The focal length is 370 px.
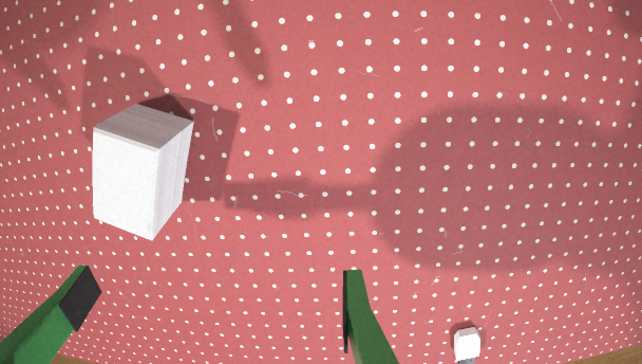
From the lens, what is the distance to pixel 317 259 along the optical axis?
0.195 meters

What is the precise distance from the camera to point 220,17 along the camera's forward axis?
144 millimetres

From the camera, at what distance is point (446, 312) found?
0.207 metres

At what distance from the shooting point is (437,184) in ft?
0.559

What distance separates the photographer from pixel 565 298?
198 millimetres

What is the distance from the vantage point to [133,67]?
15.6 centimetres

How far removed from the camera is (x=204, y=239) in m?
0.196

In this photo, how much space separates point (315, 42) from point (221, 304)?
0.539 feet

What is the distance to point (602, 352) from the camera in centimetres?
22.3

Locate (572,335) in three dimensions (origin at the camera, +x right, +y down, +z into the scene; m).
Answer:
(0.189, 0.114, 0.214)

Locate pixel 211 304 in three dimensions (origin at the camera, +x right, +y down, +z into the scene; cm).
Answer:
(-7.1, 7.7, 21.9)

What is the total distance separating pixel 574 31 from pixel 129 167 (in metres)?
0.203

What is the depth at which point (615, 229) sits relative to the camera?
17.2 centimetres

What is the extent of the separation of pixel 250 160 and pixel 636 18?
207 mm

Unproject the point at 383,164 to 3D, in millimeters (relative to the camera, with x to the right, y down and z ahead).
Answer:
(29, -8, 168)
